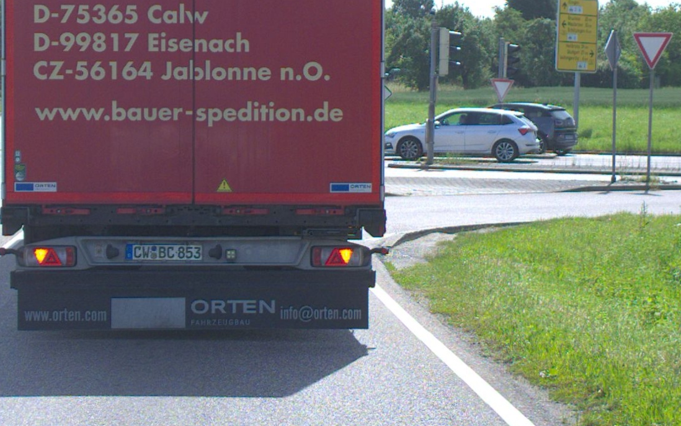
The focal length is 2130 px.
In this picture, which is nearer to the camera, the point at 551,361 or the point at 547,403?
the point at 547,403

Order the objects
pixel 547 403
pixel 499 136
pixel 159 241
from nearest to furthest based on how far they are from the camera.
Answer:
pixel 547 403 → pixel 159 241 → pixel 499 136

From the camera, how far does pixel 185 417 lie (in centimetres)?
1082

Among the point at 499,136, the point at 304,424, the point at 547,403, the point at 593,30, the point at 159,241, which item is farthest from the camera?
the point at 593,30

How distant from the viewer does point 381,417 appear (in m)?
11.0

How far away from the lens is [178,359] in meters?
13.2

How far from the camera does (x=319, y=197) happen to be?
45.9 feet

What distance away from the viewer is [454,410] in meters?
11.3

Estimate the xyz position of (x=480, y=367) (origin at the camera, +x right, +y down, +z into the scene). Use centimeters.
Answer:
(86, 95, 1315)

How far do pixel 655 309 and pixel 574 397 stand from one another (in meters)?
7.02

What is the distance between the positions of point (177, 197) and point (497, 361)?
2328 millimetres

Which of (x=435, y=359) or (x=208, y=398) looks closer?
(x=208, y=398)

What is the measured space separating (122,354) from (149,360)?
350 millimetres

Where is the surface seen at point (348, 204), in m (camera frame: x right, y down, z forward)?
(0.05, -0.05, 13.97)

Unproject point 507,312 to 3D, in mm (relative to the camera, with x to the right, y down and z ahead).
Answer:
(1272, 752, 16273)

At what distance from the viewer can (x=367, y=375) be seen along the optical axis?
12766mm

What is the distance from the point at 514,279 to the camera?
63.1 ft

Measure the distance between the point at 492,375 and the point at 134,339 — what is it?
2658mm

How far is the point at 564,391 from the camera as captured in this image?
39.6 ft

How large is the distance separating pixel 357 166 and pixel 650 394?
3239mm

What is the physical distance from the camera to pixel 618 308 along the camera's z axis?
18310 mm

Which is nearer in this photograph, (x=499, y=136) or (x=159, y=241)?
(x=159, y=241)

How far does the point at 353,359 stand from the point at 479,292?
14.8 feet
